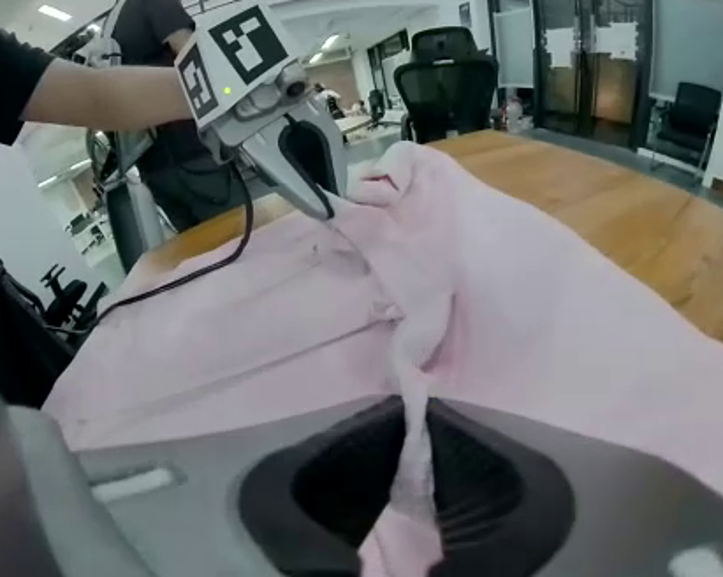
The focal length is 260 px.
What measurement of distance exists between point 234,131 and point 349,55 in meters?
7.556

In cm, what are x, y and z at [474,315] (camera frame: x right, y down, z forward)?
(8.2, 2.1, 18.3)

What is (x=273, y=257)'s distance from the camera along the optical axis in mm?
343

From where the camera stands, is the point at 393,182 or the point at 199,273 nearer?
the point at 393,182

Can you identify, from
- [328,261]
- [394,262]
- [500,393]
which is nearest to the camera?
[500,393]

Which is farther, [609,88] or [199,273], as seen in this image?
[609,88]

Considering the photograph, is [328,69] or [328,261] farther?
[328,69]

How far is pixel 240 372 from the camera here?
22.3cm

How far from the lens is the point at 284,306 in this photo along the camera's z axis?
267 millimetres

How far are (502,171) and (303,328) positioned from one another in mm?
412

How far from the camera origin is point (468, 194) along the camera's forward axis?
0.266 m

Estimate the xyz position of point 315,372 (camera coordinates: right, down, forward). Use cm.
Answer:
(-3.5, 6.3, 20.1)

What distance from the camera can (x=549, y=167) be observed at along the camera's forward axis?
36.8cm

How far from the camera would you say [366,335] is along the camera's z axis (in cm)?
21.4

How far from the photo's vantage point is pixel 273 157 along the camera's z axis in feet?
0.717

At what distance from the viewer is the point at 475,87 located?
989 mm

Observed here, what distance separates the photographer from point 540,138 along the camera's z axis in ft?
9.089

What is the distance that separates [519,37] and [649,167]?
9.130 feet

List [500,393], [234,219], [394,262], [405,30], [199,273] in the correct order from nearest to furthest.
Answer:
[500,393] < [394,262] < [199,273] < [234,219] < [405,30]

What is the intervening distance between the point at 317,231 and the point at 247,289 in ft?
0.384

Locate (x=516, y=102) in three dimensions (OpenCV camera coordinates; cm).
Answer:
(223.9, -282.8, 300.5)

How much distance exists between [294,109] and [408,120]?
1456mm

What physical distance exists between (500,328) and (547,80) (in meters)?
4.537
